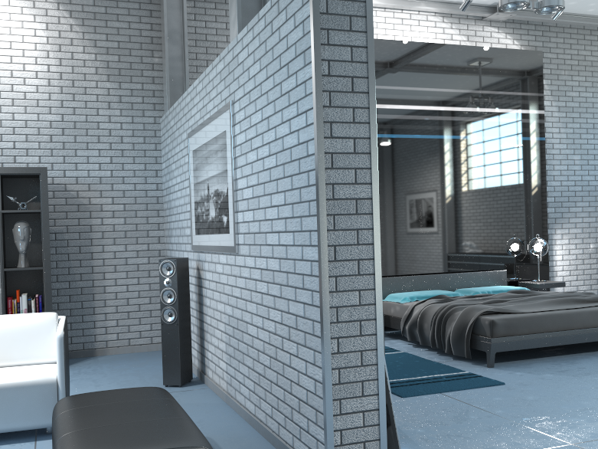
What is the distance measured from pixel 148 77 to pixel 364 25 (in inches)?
180

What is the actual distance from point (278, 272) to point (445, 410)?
1669 millimetres

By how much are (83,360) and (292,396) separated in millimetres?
3956

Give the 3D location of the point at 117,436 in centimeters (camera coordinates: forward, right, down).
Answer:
(299, -81, 94)

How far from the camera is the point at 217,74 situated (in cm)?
490

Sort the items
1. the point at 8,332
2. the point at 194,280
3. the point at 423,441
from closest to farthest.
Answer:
the point at 423,441, the point at 8,332, the point at 194,280

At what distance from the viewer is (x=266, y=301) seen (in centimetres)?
397

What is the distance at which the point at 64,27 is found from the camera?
7060 mm

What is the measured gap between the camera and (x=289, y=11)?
3453mm

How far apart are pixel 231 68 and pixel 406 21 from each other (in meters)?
4.55

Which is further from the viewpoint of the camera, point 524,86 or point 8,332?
point 524,86

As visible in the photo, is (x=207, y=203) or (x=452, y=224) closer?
(x=207, y=203)

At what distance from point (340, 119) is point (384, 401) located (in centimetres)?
136

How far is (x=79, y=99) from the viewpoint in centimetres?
709

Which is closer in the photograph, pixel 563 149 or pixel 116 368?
pixel 116 368

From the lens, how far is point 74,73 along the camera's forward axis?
23.2 feet

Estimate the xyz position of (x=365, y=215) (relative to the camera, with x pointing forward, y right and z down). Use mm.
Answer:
(3226, 316, -41)

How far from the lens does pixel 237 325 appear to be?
459 cm

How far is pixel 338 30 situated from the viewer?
3.20 metres

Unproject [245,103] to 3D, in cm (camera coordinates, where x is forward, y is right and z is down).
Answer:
(426, -33, -76)

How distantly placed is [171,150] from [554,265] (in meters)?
5.45

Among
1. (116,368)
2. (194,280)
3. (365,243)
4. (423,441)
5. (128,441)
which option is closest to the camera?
(128,441)

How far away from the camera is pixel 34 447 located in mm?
4013
